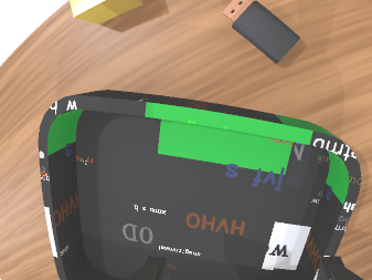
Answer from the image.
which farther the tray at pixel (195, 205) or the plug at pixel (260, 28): the tray
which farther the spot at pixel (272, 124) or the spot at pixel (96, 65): the spot at pixel (96, 65)
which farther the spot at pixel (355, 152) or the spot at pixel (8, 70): the spot at pixel (8, 70)
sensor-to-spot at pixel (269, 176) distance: 16 cm
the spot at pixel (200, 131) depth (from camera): 16 cm
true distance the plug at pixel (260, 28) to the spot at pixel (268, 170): 8 cm
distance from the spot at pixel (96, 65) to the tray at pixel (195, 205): 11 cm
